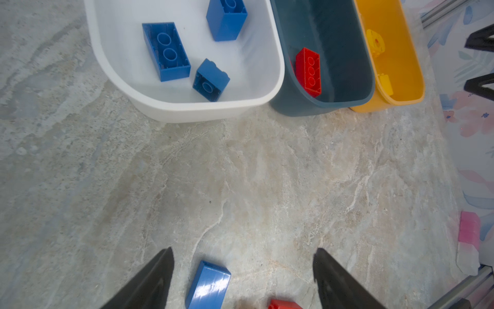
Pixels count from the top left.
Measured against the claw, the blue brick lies left.
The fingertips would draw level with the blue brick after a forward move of 3.8 cm.
